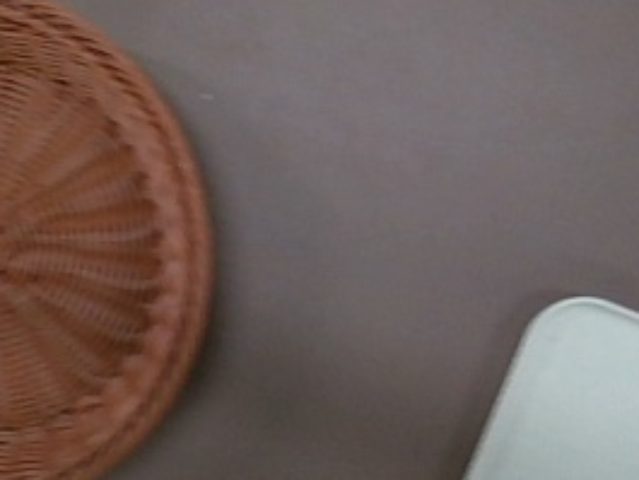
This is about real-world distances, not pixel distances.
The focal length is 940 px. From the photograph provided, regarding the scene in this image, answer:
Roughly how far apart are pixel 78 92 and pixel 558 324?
30.4cm

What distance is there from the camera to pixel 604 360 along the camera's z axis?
1.763ft

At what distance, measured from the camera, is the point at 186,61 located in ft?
1.793

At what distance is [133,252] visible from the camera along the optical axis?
0.537 m

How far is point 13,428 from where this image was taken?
0.544 metres

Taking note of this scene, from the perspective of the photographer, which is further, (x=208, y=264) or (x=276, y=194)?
(x=276, y=194)

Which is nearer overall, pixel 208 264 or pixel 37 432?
pixel 208 264

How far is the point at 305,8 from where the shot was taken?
0.542 meters

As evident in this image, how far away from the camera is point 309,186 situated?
545 millimetres

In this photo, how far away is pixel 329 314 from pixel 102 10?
0.221m

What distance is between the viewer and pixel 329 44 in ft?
1.777

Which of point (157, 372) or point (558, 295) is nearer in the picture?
point (157, 372)

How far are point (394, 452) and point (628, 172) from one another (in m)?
0.209

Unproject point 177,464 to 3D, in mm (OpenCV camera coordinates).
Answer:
(-86, 136, 557)

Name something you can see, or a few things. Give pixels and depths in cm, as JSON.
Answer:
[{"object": "tray", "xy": [601, 476], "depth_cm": 54.1}]

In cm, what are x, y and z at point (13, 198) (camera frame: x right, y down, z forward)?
(-17.8, -2.4, 54.1)

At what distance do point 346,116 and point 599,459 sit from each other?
0.246 m

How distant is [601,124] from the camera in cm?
53.4
